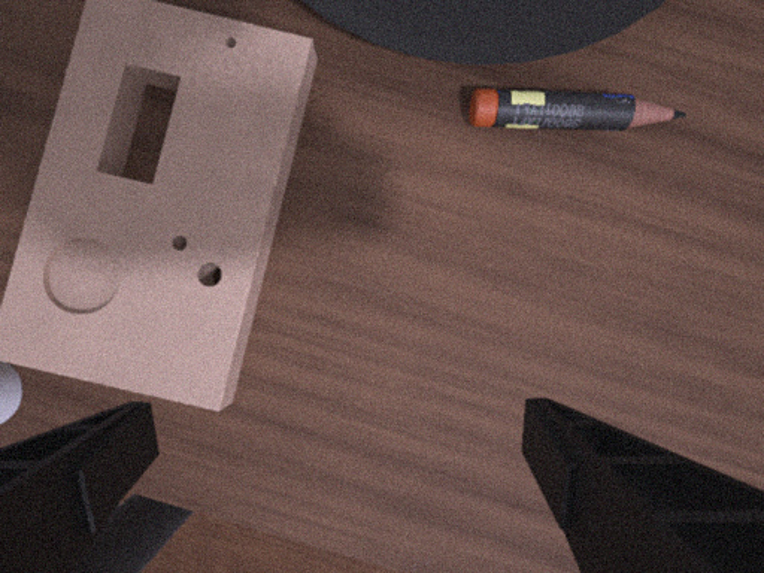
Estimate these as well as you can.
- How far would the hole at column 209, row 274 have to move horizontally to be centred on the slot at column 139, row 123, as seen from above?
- 6.8 cm
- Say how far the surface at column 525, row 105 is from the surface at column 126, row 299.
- 18.1 cm
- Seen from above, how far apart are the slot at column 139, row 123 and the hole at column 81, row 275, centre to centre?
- 6.5 cm
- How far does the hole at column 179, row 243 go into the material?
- 0.7 cm
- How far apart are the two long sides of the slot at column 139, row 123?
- 2.3 cm
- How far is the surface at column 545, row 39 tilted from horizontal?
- 18 degrees
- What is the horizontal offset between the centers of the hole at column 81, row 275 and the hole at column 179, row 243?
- 4.1 cm
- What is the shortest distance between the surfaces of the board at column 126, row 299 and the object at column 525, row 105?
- 7.1 cm
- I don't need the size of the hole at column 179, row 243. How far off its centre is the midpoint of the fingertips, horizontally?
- 8.7 cm
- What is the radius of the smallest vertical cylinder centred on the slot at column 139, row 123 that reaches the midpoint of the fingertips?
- 13.3 cm
